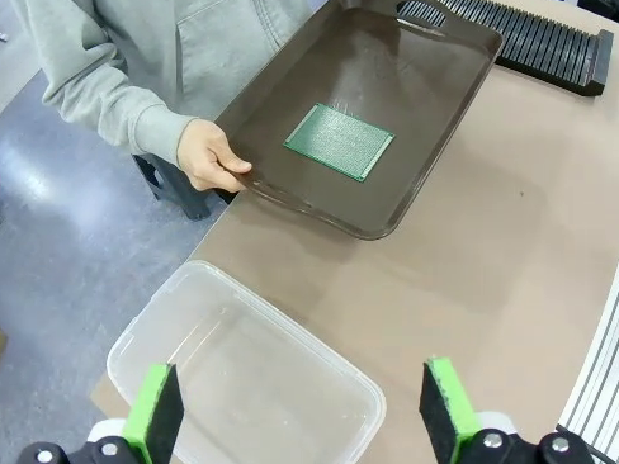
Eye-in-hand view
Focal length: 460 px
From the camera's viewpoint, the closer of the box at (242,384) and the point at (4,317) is the box at (242,384).
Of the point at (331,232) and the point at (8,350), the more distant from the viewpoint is the point at (8,350).
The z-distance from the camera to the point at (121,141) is 586 mm.
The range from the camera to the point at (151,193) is 1950 mm.
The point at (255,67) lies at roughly 693 mm from the camera.
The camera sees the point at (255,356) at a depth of 619 mm.
